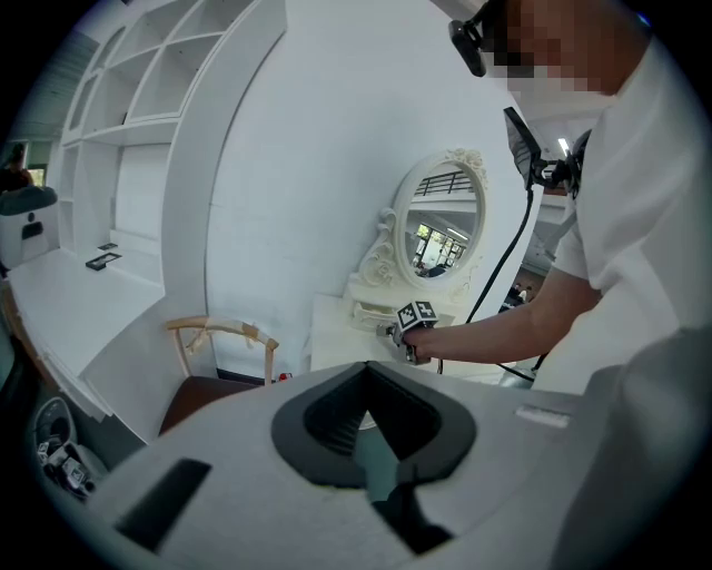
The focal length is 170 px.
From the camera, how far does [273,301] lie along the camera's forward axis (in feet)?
2.47

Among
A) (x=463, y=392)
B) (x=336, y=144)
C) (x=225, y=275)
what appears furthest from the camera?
(x=225, y=275)

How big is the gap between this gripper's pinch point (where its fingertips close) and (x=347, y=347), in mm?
420

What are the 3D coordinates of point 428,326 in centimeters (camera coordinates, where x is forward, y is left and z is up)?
(40.4, -17.6, -10.9)

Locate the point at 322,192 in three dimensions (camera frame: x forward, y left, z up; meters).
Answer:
(0.620, 0.153, 0.373)

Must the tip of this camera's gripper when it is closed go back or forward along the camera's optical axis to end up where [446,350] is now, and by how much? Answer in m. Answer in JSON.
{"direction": "forward", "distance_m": 0.221}

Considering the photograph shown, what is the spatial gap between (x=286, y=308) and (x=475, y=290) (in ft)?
3.85

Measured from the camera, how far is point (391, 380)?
8.4 centimetres

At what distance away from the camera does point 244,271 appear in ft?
2.20

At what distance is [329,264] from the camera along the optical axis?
74.4 centimetres

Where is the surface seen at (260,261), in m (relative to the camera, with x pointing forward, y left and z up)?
(0.674, 0.437, 0.102)

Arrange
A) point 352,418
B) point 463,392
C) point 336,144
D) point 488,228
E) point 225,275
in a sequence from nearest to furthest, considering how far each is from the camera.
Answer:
1. point 463,392
2. point 352,418
3. point 336,144
4. point 225,275
5. point 488,228

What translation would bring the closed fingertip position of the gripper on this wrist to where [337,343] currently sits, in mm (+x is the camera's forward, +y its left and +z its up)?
(395, 78, -132)

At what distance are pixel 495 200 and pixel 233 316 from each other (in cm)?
163.7

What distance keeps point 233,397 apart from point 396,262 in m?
0.73

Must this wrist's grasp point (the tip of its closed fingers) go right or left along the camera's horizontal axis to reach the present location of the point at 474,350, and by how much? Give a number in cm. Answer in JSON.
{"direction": "right", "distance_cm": 21.9}

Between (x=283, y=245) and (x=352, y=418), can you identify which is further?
(x=283, y=245)

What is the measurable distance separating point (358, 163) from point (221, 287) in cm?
83.6

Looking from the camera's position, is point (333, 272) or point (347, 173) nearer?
point (347, 173)

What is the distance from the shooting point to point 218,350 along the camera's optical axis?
835mm

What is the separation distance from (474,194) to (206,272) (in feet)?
4.84

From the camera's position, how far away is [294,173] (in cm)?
56.9

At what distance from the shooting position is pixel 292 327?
0.83 meters

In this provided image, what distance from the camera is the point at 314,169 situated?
57.9cm

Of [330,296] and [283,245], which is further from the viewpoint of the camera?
[330,296]

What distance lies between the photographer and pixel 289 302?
773 mm

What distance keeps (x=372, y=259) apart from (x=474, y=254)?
66.4 cm
